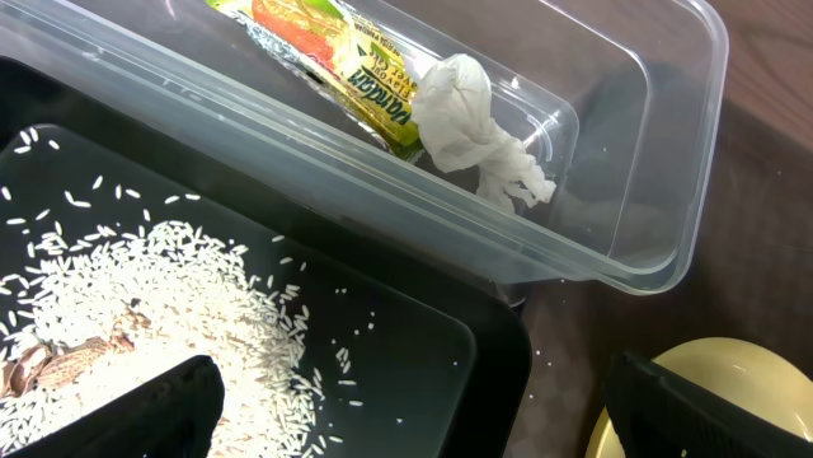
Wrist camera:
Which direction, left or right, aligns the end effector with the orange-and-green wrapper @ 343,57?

Left

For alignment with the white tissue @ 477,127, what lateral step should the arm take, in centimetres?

3.2 cm right

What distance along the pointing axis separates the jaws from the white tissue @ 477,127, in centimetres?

12.5 cm

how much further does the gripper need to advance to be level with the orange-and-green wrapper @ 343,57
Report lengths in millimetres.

173 mm

